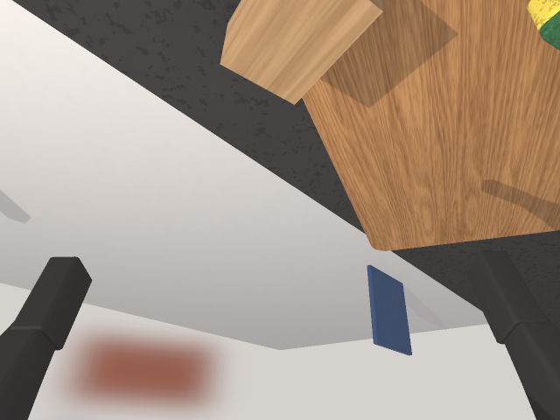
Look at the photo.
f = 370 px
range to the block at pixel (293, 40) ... 16 cm
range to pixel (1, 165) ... 192 cm
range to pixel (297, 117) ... 24 cm
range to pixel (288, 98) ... 18 cm
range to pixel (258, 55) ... 16 cm
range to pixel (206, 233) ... 249 cm
